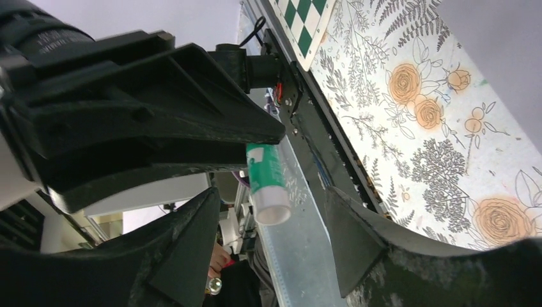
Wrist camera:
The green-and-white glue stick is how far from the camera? 5.7 inches
